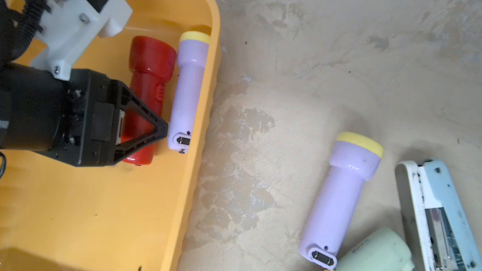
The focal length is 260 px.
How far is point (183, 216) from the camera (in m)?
0.23
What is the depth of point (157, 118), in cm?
26.3
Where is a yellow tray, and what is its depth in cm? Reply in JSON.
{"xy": [17, 253], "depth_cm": 30.8}
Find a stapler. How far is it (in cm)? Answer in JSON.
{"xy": [439, 237], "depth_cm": 23.8}
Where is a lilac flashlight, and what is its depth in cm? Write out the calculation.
Pixel: (356, 155)
Opposite edges: (314, 262), (363, 136)
Size in pixels = sqrt((363 - 314)^2 + (262 - 136)^2) = 135 px
Real size ≈ 11.8 cm
Depth = focal length * real size / size in pixels = 260 * 11.8 / 135 = 22.7 cm
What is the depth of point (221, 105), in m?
0.31
